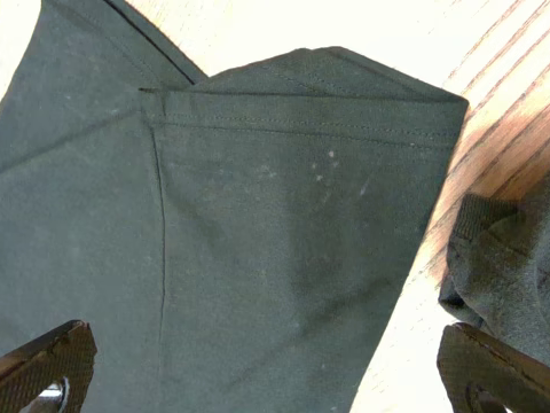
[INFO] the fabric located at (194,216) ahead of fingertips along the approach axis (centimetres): 13.3
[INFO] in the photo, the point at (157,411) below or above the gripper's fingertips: below
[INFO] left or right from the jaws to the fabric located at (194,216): left
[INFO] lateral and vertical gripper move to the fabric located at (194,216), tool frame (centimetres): 4.5 left; 3.0 down
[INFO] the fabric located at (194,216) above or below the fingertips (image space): above
